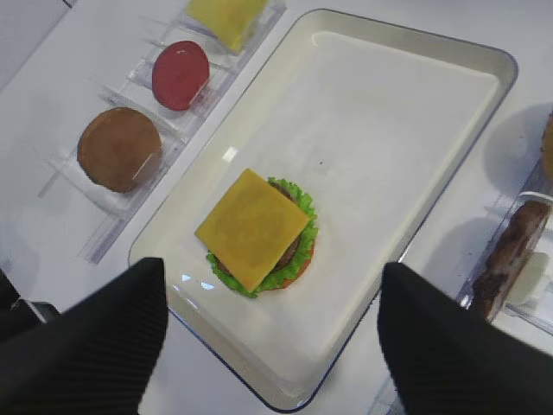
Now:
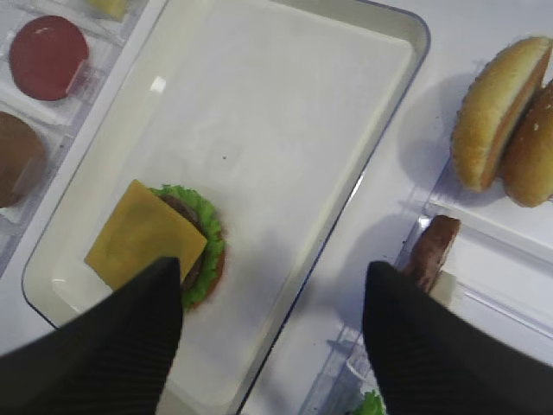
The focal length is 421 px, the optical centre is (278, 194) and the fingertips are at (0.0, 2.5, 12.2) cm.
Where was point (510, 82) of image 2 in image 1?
out of view
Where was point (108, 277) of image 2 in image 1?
[215, 248]
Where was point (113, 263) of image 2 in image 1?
[221, 236]
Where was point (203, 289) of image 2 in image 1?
[296, 268]
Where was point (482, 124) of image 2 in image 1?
out of view
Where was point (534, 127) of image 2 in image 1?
out of view
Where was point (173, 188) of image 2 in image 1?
[276, 181]
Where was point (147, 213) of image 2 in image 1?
[257, 196]
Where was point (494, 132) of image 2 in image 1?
out of view
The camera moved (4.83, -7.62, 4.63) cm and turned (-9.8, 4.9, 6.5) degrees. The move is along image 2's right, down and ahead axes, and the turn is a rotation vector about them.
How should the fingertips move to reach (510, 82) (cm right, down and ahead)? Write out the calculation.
In image 1: out of view, so can't triangulate
Estimated depth: about 21.9 cm
Right of the camera: about 11.9 cm
Down from the camera: about -5.8 cm
Offset = (right, down, depth) - fingertips = (11.9, -5.8, 21.9) - (0.0, 2.5, 12.2) = (11.9, -8.3, 9.7) cm
Between the fingers? no
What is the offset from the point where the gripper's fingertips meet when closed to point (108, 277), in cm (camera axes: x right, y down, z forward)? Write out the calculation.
In image 1: (215, 248)
Lens distortion: small
With the camera's turn undone = (215, 248) rotated by (9.8, -4.9, -6.5) degrees = (181, 185)
Shift in y = 185 - 277 = -92 px
Pixels from centre = 185 - 194 = -9 px
Depth = (focal length * move down - pixels from centre * move ahead) / shift = (421 * (-7.62) - (-9) * 4.63) / (-92) = (-3208.02 - (-41.67)) / (-92) = -3166.35 / (-92) = 34.4 cm
Right of the camera = (x - centre x) * depth / focal length = (108 - 278) * 34.4 / 421 = -13.9 cm
Down from the camera = (y - centre y) * depth / focal length = (277 - 194) * 34.4 / 421 = 6.8 cm
Offset = (right, down, depth) - fingertips = (-13.9, 6.8, 34.4) - (0.0, 2.5, 12.2) = (-13.9, 4.3, 22.2) cm
Between the fingers? no
